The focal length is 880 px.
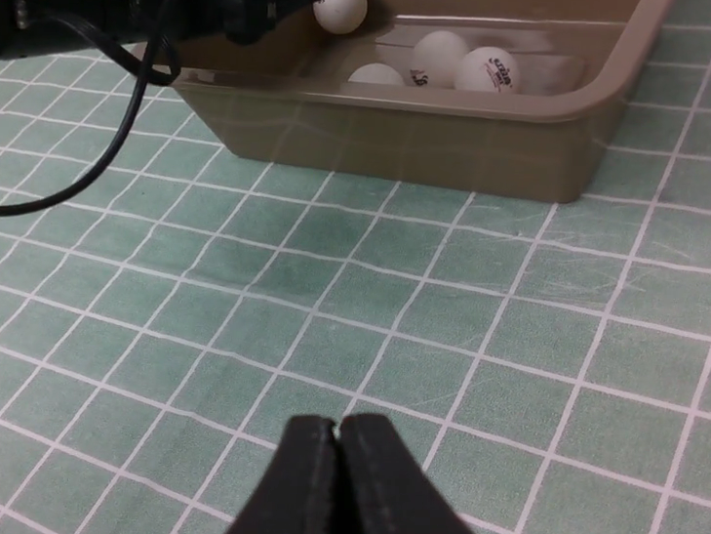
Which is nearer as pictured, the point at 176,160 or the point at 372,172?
the point at 372,172

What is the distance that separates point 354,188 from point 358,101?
0.329 feet

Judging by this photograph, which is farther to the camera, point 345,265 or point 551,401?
point 345,265

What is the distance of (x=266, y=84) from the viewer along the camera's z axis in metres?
0.49

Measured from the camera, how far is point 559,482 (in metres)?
0.38

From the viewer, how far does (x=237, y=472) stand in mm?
431

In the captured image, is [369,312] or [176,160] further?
[176,160]

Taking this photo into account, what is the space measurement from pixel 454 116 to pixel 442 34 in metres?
0.14

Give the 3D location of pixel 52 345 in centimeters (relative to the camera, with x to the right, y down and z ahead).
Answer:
(-18.3, 4.7, 52.7)

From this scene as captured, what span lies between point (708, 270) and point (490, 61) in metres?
0.17

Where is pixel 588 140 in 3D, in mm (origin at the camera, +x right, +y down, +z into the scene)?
(117, -64, 451)

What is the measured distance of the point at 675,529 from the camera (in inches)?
14.06

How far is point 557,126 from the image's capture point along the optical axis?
1.407 feet

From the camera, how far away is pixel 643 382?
1.334 ft

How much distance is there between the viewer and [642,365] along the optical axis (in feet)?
1.35

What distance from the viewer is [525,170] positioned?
476 millimetres

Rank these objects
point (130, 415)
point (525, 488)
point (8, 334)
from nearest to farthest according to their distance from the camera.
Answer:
1. point (525, 488)
2. point (130, 415)
3. point (8, 334)

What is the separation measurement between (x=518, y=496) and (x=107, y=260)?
1.034 ft

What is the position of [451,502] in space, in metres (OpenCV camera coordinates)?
(0.041, 0.102, 0.391)

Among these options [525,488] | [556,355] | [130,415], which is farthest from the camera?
[130,415]

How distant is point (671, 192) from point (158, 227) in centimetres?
31.5

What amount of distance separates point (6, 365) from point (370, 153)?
253mm

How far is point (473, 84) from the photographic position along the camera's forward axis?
524 millimetres
